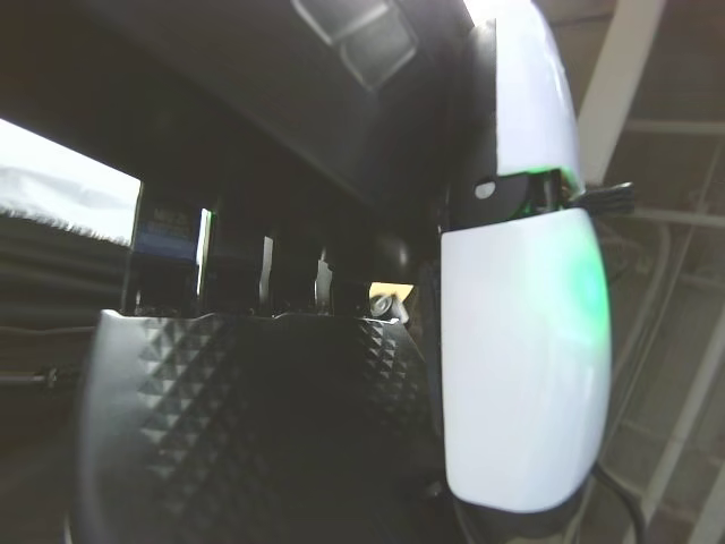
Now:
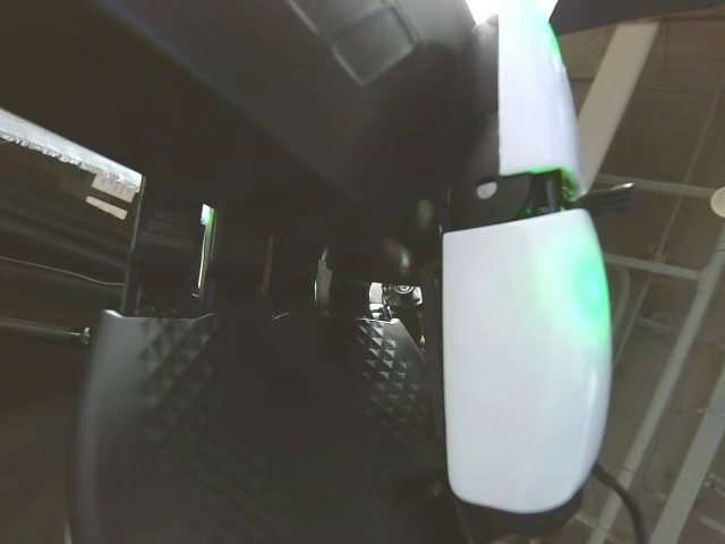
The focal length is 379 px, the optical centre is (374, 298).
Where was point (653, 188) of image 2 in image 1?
[689, 129]
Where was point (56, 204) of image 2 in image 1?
[17, 234]
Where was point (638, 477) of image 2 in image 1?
[687, 445]
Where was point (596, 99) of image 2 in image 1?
[617, 34]
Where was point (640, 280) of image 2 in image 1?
[681, 233]
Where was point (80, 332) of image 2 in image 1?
[46, 375]
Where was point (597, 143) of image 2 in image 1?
[622, 84]
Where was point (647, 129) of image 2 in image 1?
[679, 62]
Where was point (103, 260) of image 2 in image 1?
[77, 287]
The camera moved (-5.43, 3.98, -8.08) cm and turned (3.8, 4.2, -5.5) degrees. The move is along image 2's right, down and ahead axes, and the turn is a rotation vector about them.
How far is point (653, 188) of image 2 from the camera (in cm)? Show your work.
In image 1: (689, 129)
Lens distortion: too large to triangulate
Depth ≈ 169.6 cm
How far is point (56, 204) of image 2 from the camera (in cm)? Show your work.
In image 1: (17, 234)
Lens distortion: too large to triangulate
Depth ≈ 61.3 cm
